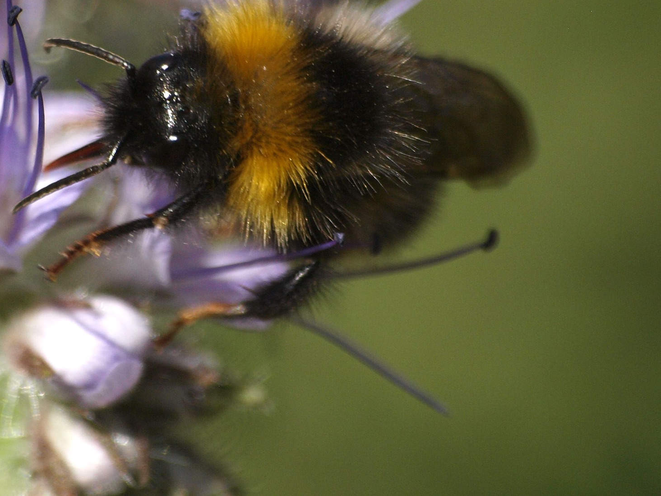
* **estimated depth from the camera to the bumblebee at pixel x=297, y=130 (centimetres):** 3.9
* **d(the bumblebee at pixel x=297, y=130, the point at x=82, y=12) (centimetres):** 1.8
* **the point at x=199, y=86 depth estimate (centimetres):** 3.9
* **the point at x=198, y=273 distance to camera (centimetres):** 4.3
